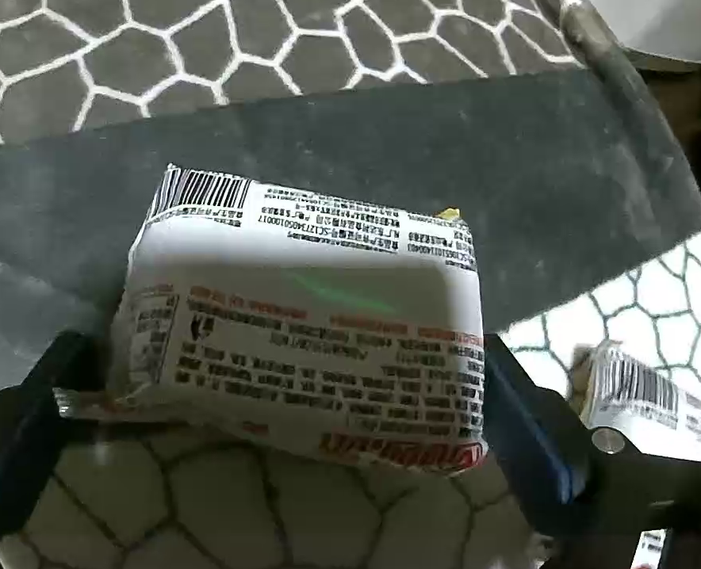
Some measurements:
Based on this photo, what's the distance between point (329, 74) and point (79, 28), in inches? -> ~4 inches
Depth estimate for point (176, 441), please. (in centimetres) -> Around 12 centimetres.
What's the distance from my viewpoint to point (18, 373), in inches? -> Around 4 inches.
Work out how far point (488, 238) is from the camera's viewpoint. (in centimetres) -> 16 centimetres from the camera.
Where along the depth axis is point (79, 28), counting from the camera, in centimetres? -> Depth: 14 centimetres.
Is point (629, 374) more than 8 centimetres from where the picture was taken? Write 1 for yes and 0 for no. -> 1
